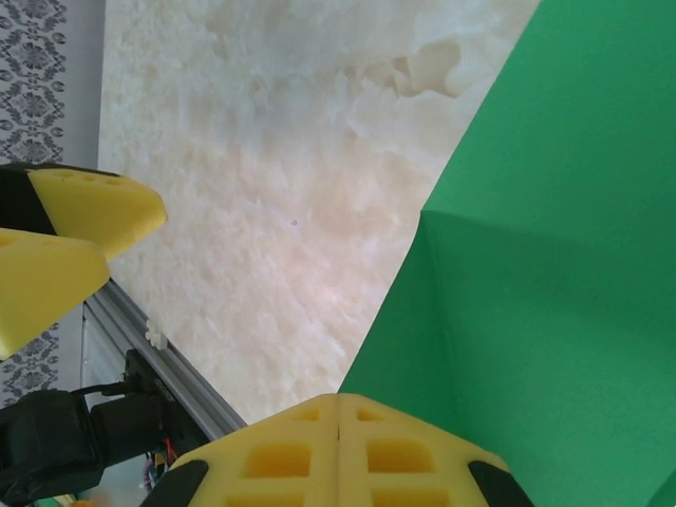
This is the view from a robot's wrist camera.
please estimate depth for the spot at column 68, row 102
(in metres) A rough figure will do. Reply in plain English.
The depth of the spot at column 68, row 102 is 0.55 m.
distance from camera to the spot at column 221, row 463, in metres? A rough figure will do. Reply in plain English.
The distance between the lens and the spot at column 221, row 463 is 0.06 m.
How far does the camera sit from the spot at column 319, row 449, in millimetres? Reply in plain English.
The spot at column 319, row 449 has a depth from the camera of 67 mm.
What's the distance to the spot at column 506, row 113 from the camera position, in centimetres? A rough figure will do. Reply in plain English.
The spot at column 506, row 113 appears at a camera distance of 13 cm.
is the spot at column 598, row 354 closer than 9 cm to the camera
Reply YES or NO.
NO
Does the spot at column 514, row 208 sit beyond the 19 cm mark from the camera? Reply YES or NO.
NO
